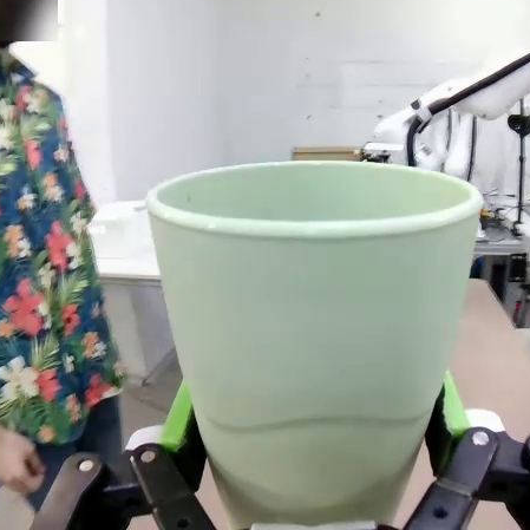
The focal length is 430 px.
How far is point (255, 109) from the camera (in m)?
3.592
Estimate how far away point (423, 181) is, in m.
0.112
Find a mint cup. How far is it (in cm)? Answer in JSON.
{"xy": [315, 275], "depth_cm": 6.7}
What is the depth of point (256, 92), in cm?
354.3
